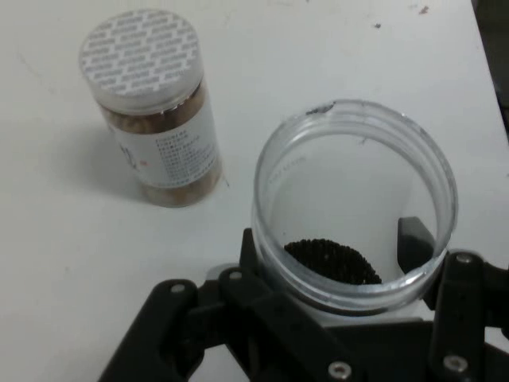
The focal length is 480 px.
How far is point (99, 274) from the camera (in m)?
0.32
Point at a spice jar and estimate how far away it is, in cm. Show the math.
Location: (140, 59)
Edges: (110, 129), (205, 86)
Apparent size = sqrt((205 - 110)^2 + (129 - 86)^2) = 104 px
Real size ≈ 5.9 cm
Depth = focal length * real size / apparent size = 480 * 5.9 / 104 = 27.2 cm
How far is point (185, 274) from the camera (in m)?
0.32
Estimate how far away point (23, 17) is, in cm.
45.2
